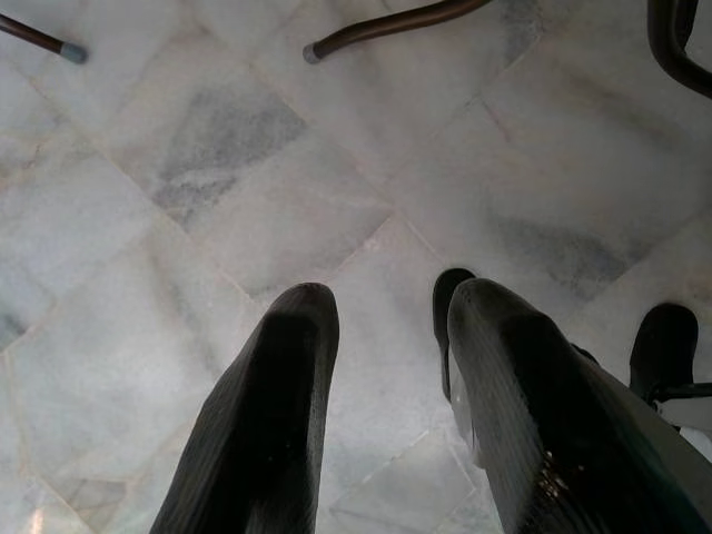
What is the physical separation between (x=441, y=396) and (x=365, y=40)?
523mm

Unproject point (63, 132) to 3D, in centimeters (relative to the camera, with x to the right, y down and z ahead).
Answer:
(-46.6, -21.1, 71.0)

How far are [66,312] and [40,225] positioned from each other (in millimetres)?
144

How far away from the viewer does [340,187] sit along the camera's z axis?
25.98 inches

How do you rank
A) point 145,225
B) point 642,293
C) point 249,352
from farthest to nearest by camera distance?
1. point 145,225
2. point 642,293
3. point 249,352

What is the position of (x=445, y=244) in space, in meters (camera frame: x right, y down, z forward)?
(0.122, -0.032, 0.645)

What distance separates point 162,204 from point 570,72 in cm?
62.1

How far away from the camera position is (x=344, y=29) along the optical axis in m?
0.592

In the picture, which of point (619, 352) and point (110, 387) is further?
point (110, 387)

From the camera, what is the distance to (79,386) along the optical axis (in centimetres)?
71.5

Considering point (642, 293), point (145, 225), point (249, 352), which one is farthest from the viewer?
point (145, 225)

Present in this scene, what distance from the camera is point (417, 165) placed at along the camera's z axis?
0.647 m

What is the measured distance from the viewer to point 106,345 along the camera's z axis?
708 mm

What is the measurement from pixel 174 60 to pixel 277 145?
21.1cm

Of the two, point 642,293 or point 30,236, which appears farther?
point 30,236

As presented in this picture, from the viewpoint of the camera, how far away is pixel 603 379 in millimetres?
66

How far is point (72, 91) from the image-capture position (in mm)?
707

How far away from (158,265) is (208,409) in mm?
692

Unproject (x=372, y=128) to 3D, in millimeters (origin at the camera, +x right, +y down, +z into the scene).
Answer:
(18, -199, 653)

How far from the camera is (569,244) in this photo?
0.627m

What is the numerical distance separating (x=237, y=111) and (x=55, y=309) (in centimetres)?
42.7

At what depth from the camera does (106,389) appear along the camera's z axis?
2.329 feet
